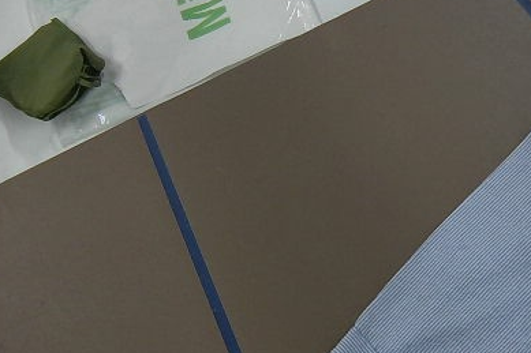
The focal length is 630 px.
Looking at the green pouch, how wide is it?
Roughly 0.11 m

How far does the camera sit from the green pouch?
Roughly 0.78 m

